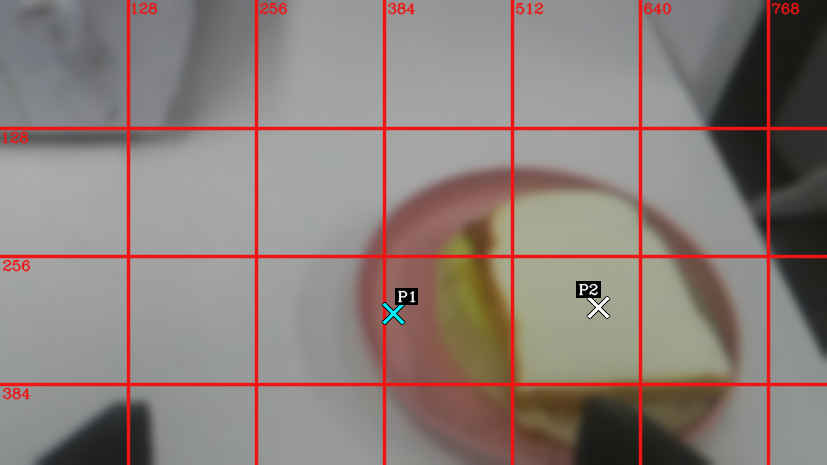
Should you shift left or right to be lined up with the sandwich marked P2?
Right.

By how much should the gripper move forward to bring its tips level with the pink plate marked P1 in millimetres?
287 mm.

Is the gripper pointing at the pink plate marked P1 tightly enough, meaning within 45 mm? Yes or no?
No.

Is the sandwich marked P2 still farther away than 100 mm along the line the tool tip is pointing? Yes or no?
Yes.

